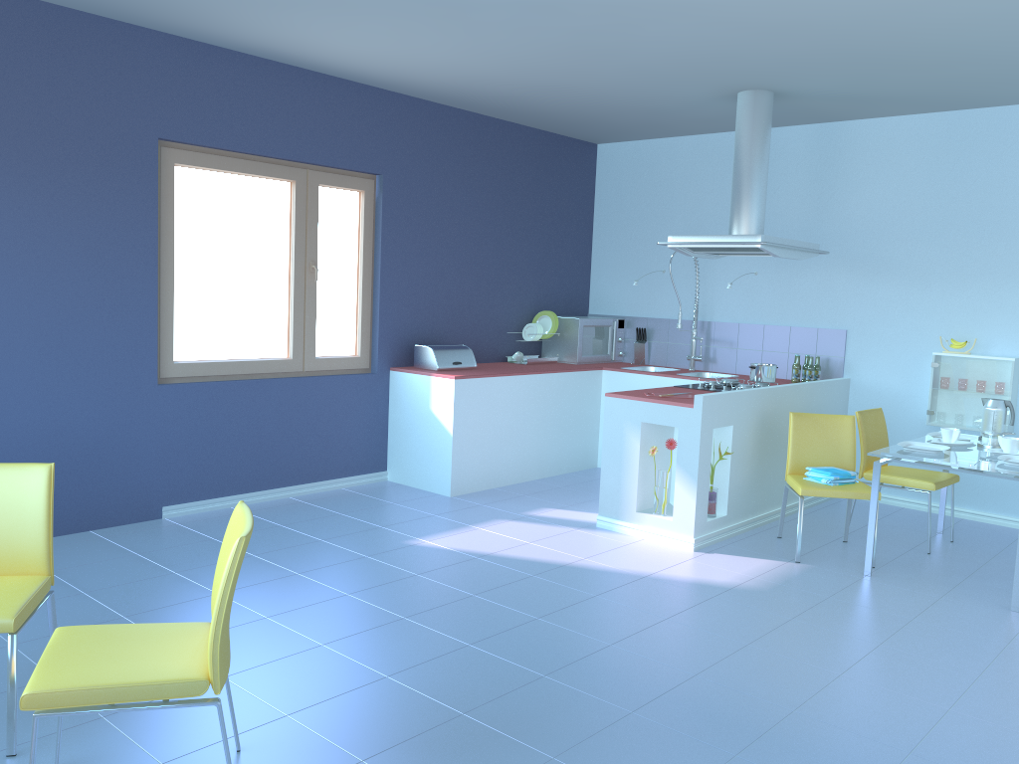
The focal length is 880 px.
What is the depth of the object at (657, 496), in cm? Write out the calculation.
Opposite edges: (652, 445), (658, 513)
Actual span ≈ 36.5 cm
Apparent span = √((658 − 652)² + (513 − 445)²) = 68 px
Depth = focal length × actual span ÷ apparent span = 880 × 36.5 ÷ 68 = 472.4 cm
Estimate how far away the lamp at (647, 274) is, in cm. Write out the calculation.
Opposite edges: (633, 284), (665, 269)
Actual span ≈ 26.9 cm
Apparent span = √((665 − 633)² + (284 − 269)²) = 35 px
Depth = focal length × actual span ÷ apparent span = 880 × 26.9 ÷ 35 = 676.3 cm
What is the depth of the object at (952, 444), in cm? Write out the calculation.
Opposite edges: (930, 442), (975, 444)
Actual span ≈ 23.0 cm
Apparent span = √((975 − 930)² + (444 − 442)²) = 45 px
Depth = focal length × actual span ÷ apparent span = 880 × 23.0 ÷ 45 = 449.8 cm
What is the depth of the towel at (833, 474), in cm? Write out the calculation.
Opposite edges: (805, 473), (855, 473)
Actual span ≈ 25.8 cm
Apparent span = 855 − 805 = 50 px
Depth = focal length × actual span ÷ apparent span = 880 × 25.8 ÷ 50 = 454.1 cm
